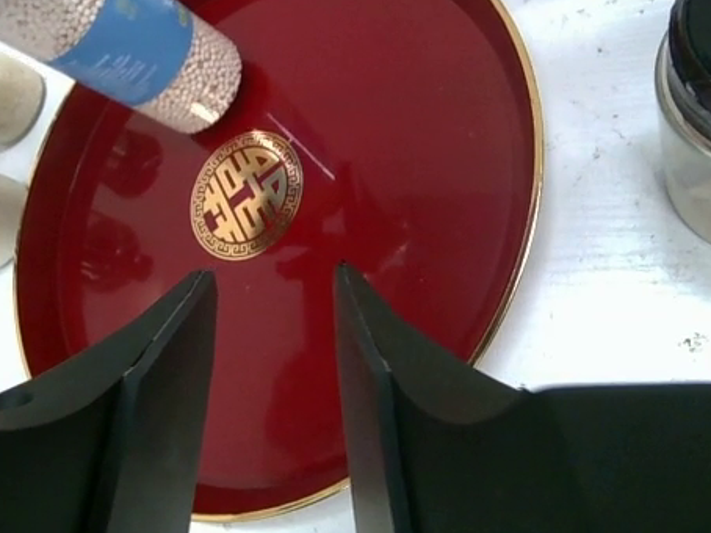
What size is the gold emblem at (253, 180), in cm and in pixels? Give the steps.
True span ≈ 7.0 cm
Opposite edges: (215, 256), (276, 136)
Span in the image = sqrt((276 - 215)^2 + (256 - 136)^2) = 135 px
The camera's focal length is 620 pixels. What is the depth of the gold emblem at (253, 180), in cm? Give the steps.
Distance = focal length * true span / span in the image = 620 * 7.0 / 135 = 32.1 cm
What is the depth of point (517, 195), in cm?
24.4
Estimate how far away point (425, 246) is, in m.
0.26
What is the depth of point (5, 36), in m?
0.26
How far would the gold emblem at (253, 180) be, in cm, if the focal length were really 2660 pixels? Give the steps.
Distance = focal length * true span / span in the image = 2660 * 7.0 / 135 = 137.9 cm
